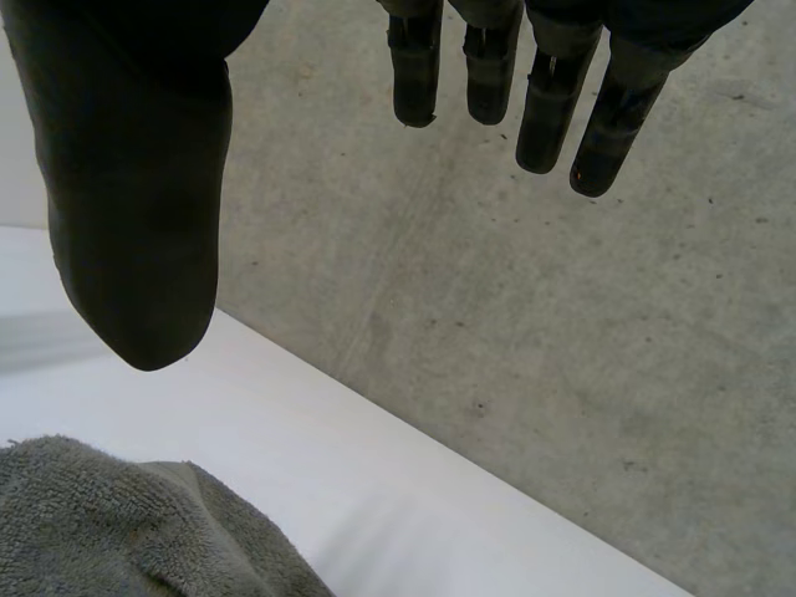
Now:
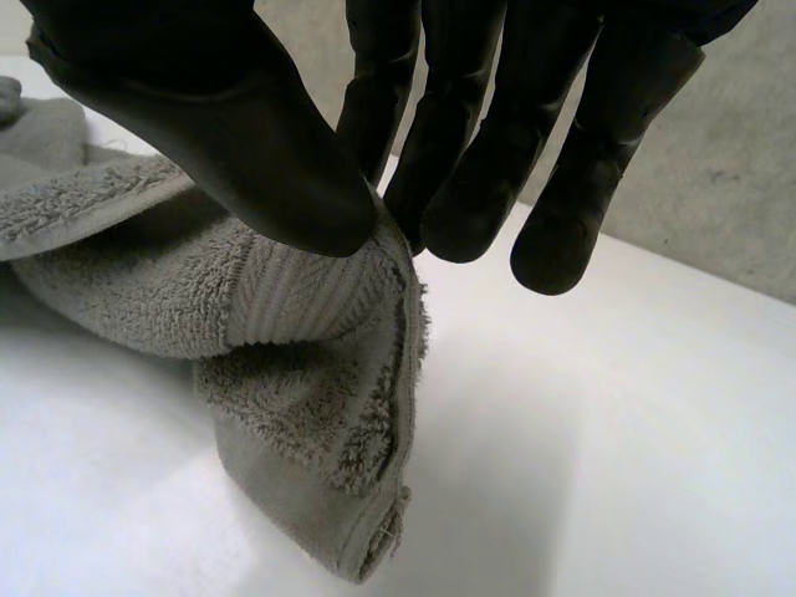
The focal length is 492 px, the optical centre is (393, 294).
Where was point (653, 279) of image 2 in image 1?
[577, 563]
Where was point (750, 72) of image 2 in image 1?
[654, 387]
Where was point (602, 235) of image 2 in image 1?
[530, 501]
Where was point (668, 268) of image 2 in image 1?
[588, 546]
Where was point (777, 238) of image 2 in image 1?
[679, 529]
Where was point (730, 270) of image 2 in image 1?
[640, 552]
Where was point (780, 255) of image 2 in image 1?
[681, 545]
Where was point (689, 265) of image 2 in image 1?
[605, 540]
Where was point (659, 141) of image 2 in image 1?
[583, 425]
